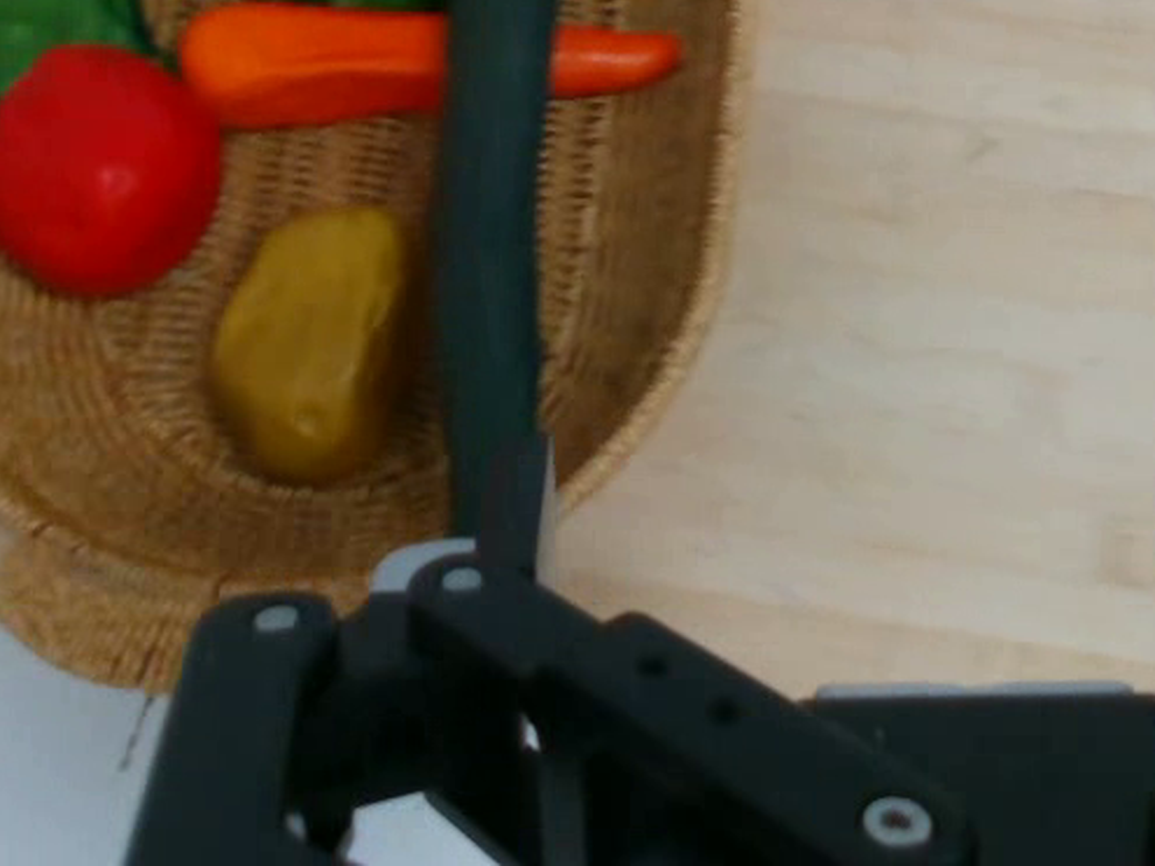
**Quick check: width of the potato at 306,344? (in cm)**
5.9 cm.

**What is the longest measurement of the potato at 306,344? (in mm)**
89 mm.

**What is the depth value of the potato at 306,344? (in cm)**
43.5 cm.

